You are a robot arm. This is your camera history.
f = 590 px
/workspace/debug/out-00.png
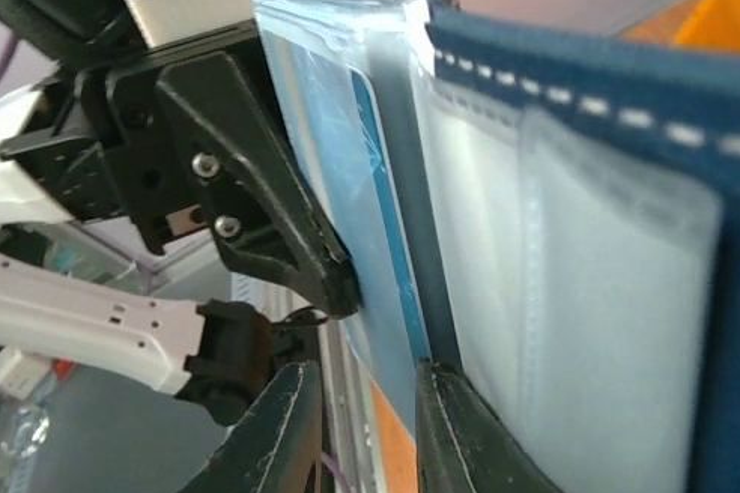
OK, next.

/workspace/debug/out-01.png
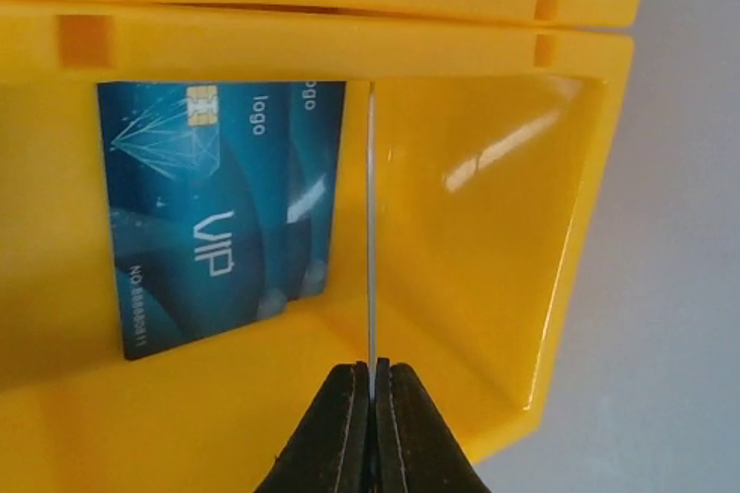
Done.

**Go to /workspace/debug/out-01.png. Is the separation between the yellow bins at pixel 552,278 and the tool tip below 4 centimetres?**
no

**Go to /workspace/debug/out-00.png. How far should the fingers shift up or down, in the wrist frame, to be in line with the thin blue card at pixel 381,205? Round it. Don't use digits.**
three centimetres up

